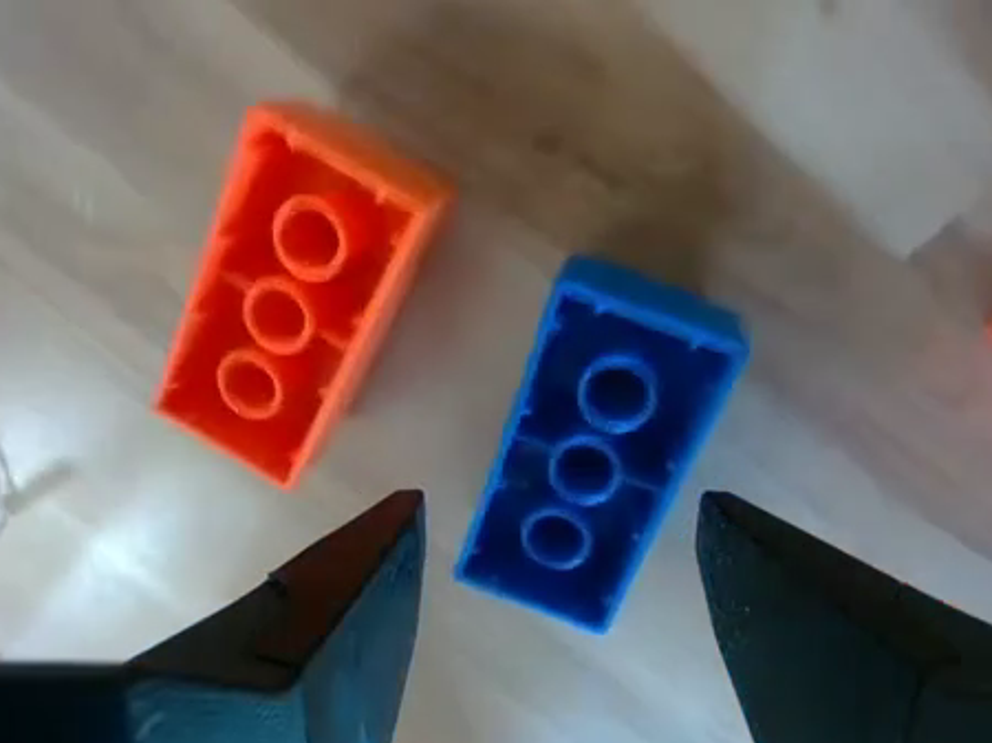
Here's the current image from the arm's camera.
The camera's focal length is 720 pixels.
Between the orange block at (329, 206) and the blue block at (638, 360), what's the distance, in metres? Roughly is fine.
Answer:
0.06 metres
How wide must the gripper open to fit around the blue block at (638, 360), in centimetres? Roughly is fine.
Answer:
3 centimetres
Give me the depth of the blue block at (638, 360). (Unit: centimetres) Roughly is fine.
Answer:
12 centimetres
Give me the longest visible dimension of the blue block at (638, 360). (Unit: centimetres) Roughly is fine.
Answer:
7 centimetres
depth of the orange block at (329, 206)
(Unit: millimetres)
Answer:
116 millimetres
